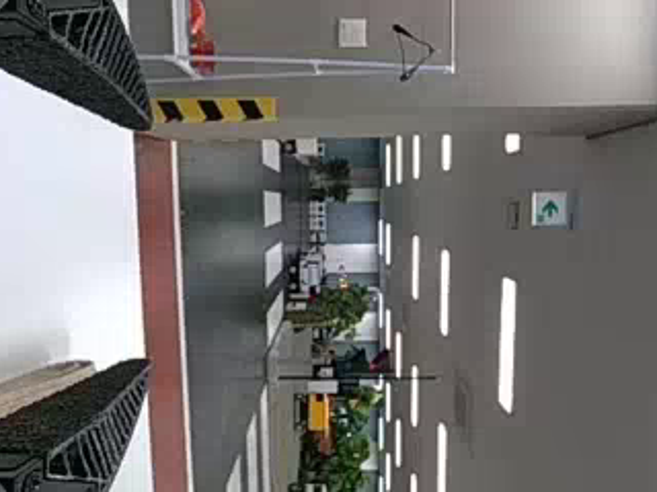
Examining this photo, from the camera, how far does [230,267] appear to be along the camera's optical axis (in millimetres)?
4737

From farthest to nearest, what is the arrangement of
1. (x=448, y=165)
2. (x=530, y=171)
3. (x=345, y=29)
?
1. (x=448, y=165)
2. (x=530, y=171)
3. (x=345, y=29)

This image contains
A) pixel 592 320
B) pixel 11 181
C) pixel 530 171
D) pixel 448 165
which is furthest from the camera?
pixel 448 165

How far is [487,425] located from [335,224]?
8149 mm

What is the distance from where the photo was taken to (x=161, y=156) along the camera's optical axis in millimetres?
2881

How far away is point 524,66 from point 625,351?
168.5cm

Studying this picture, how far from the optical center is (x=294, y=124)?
91.18 inches

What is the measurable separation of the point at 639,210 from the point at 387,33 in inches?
64.24

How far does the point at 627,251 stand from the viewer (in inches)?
96.71

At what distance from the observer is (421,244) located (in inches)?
332.23

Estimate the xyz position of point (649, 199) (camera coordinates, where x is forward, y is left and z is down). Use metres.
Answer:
(2.268, -1.656, -0.238)

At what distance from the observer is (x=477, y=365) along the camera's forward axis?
16.946 ft

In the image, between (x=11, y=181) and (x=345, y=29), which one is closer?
(x=11, y=181)

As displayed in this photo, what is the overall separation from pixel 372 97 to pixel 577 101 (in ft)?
3.071

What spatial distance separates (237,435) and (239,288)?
161.1 cm

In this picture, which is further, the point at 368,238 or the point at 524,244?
the point at 368,238

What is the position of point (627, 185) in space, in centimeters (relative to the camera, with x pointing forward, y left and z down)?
(244.8, -166.0, -33.7)

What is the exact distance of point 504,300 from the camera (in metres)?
4.167

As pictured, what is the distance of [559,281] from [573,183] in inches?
28.35

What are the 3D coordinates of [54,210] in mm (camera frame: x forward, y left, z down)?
(430, 267, -35)

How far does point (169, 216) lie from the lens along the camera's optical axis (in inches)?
120.30

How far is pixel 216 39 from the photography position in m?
2.031

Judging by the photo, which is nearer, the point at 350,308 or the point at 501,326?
the point at 501,326
